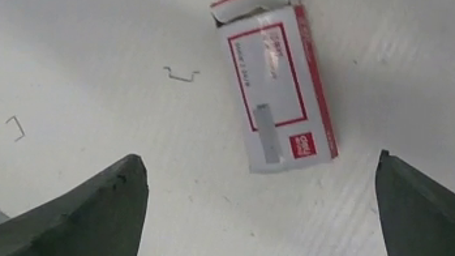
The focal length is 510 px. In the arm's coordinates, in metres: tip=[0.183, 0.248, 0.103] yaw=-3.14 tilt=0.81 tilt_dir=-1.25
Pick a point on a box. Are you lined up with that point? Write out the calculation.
Box: pixel (275, 80)
Where the gripper would land if it went straight down: (316, 128)
Gap right in the image: about -0.018 m
Gap up in the image: about 0.020 m
Image right, in the arm's axes = (cos(yaw), sin(yaw)) = (cos(-3.14), sin(-3.14)) = (-1.000, -0.002)
Image up, in the arm's axes = (-sin(yaw), cos(yaw)) = (0.002, -1.000)
Move = gap right * image right + gap up * image up = -0.018 * (-1.000, -0.002) + 0.020 * (0.002, -1.000) = (0.018, -0.020) m
Target = tip + move = (0.183, 0.248) + (0.018, -0.020) = (0.201, 0.228) m
Length of the move = sqrt(0.018^2 + (-0.020)^2) = 0.027 m
Lined up (within 0.02 m)? 0.027 >= 0.02, so no
